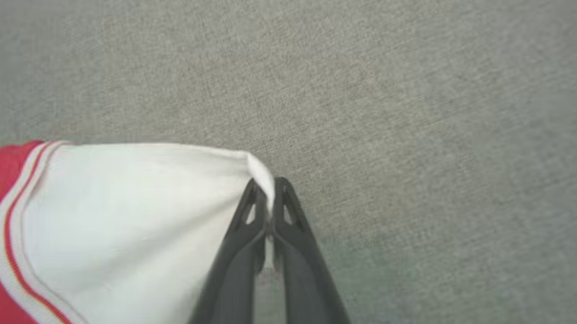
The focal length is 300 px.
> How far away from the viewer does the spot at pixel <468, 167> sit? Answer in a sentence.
The distance from the camera to the spot at pixel <468, 167> is 13.8 centimetres.
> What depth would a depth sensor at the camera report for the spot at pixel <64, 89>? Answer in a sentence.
From where the picture was taken, the spot at pixel <64, 89> is about 16.9 centimetres away.
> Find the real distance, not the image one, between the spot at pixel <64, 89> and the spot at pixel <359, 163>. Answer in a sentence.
The segment joining the spot at pixel <64, 89> and the spot at pixel <359, 163> has a length of 17.7 centimetres.
